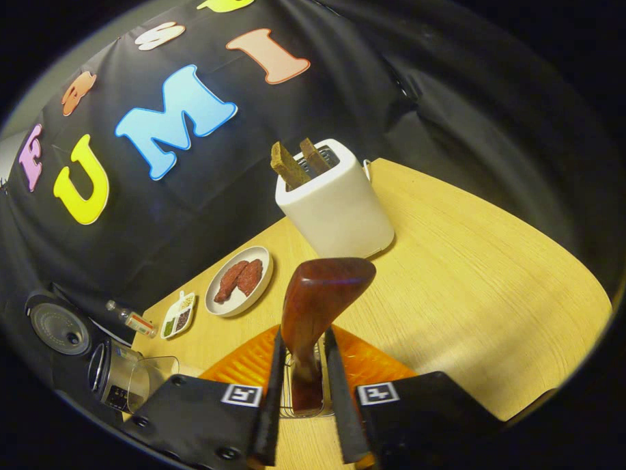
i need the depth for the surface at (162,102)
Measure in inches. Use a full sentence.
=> The surface at (162,102) is at a depth of 17.9 inches.
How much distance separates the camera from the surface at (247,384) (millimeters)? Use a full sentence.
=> The range from the camera to the surface at (247,384) is 72 millimeters.
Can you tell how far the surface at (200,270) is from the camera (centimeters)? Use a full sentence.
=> Along the camera's viewing axis, the surface at (200,270) is 74.1 centimeters out.
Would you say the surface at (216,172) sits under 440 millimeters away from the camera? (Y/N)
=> N
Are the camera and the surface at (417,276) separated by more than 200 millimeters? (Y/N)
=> Y
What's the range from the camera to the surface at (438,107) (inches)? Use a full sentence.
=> The surface at (438,107) is at a depth of 19.7 inches.
